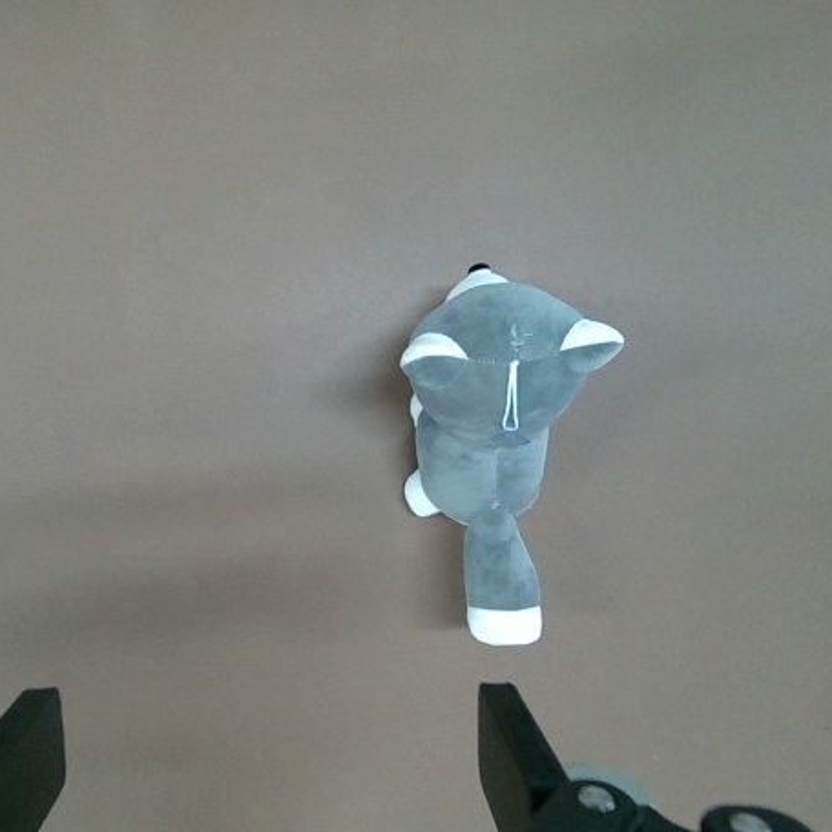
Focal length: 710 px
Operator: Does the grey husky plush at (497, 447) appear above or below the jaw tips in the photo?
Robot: Above
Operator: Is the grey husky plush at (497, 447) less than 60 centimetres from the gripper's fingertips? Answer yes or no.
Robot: Yes
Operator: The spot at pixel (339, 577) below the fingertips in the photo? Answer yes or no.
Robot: No
